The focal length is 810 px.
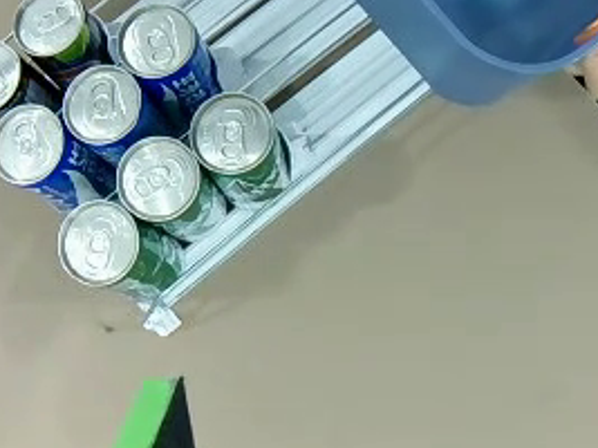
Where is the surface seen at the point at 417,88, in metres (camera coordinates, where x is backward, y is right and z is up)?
(-0.620, 0.092, 0.106)

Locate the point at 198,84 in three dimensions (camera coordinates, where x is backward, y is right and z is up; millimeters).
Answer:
(-533, -68, 93)

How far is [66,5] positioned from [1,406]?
0.317 meters

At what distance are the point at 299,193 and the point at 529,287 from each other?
7.49 inches

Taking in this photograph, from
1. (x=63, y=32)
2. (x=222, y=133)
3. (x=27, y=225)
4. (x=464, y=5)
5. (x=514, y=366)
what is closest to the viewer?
(x=464, y=5)

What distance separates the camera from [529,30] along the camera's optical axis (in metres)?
0.408

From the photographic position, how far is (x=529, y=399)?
1.919 feet

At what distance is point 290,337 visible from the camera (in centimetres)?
60.6

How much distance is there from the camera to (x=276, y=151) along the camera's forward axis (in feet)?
1.696

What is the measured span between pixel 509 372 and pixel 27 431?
0.379m

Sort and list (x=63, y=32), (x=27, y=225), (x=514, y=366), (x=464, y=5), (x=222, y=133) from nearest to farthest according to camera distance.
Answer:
(x=464, y=5), (x=222, y=133), (x=63, y=32), (x=514, y=366), (x=27, y=225)

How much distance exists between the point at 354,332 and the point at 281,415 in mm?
84

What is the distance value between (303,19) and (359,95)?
0.079 meters

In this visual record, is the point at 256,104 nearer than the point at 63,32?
Yes

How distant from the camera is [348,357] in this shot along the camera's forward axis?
0.600 meters

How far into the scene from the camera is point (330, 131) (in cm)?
62.0

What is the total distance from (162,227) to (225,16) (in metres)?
0.209

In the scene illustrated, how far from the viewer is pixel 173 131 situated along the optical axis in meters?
0.569

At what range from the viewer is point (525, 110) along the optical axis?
61.8 centimetres

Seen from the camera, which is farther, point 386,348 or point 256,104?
point 386,348

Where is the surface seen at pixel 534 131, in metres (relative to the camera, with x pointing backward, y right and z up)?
(-0.615, 0.185, 0.073)

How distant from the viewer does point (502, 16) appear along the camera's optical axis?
410 mm

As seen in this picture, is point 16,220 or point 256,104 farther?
point 16,220
